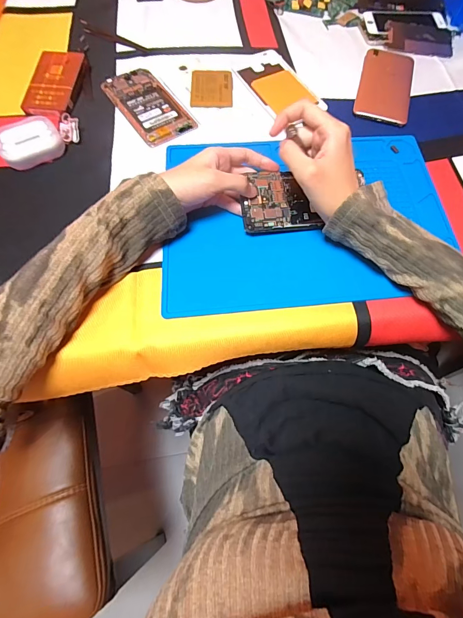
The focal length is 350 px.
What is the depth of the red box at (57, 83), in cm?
45.6
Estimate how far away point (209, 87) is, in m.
0.470
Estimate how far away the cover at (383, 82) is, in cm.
50.1
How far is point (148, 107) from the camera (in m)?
0.454
